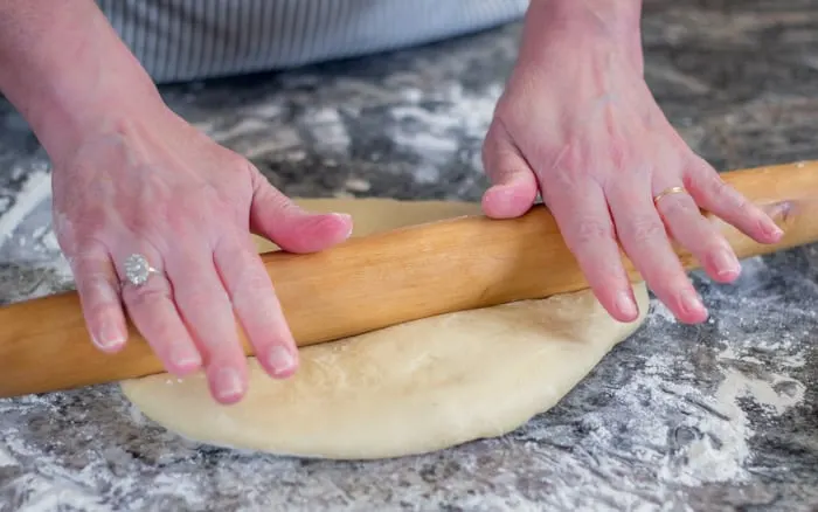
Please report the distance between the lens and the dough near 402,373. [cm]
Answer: Approximately 67.3 centimetres.
